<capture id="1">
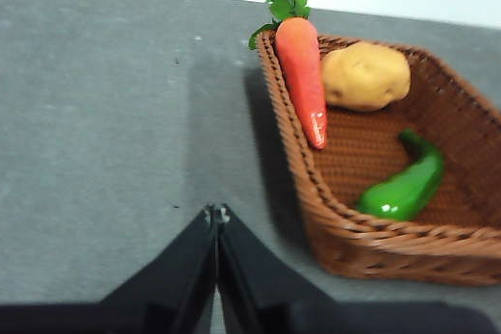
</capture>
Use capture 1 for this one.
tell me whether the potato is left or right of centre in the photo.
Right
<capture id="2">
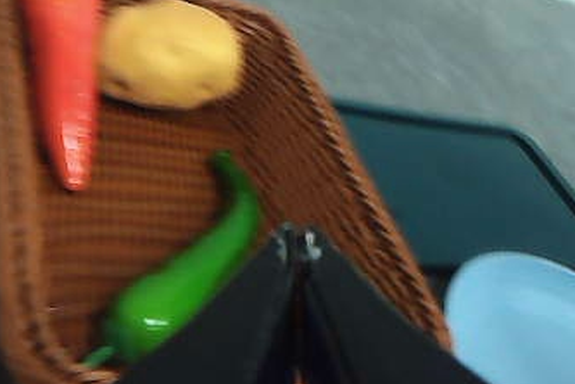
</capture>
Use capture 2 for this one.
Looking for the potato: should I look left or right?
Left
